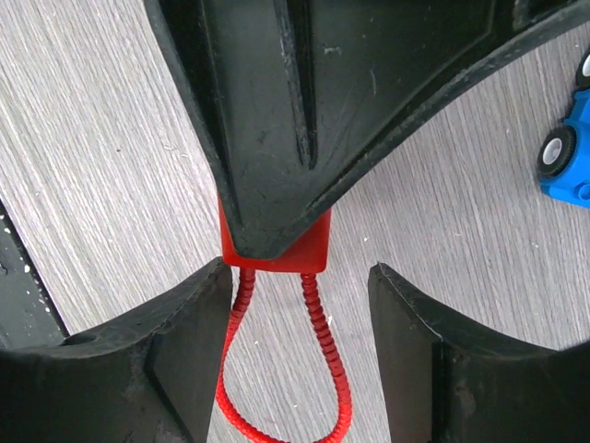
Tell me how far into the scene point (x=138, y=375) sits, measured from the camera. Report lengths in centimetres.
It's roughly 6.8 centimetres from the lens.
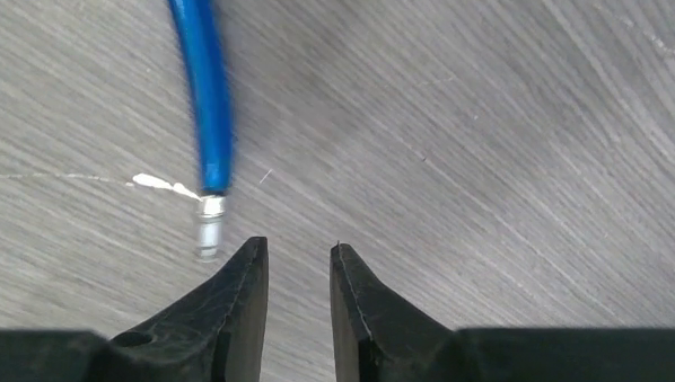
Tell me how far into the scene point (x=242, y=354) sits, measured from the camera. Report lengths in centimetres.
It's roughly 10.0 centimetres from the lens.
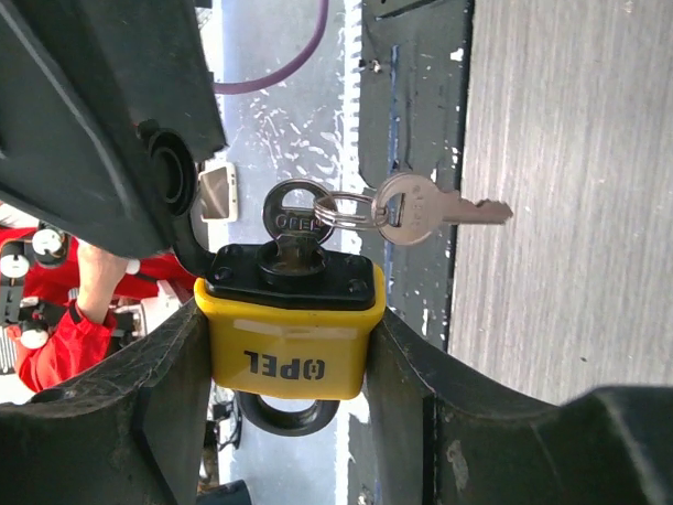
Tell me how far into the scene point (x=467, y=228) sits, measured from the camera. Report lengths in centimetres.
It's roughly 28.1 centimetres from the lens.
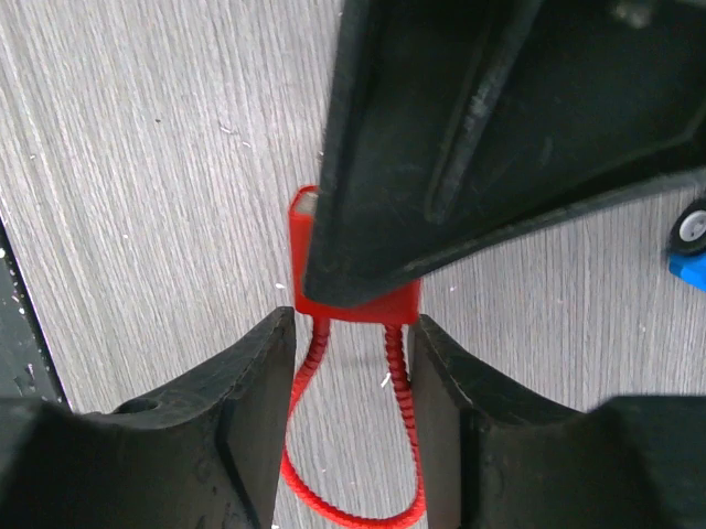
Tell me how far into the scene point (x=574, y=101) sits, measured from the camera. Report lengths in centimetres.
It's roughly 7.7 centimetres from the lens.
